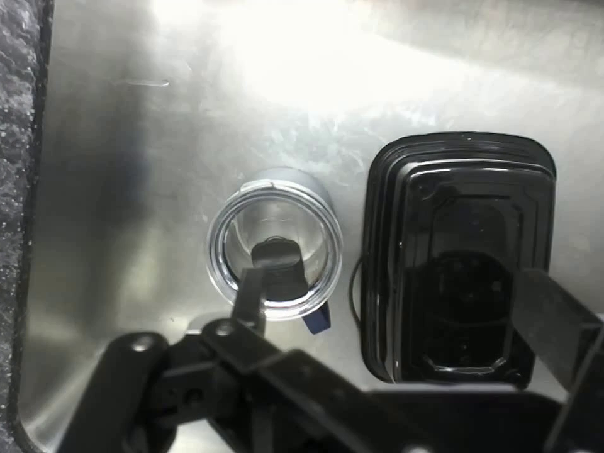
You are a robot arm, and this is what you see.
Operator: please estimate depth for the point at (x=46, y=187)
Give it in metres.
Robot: ~0.273 metres.
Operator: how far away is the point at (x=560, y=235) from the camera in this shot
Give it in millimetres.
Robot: ~388 millimetres.
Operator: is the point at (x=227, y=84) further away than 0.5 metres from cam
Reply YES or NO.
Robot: NO.
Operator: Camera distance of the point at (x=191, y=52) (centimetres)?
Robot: ~36.7 centimetres.
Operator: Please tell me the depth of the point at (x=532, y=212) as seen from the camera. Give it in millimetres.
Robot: ~339 millimetres.
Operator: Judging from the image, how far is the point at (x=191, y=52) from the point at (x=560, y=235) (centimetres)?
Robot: ~33.9 centimetres.
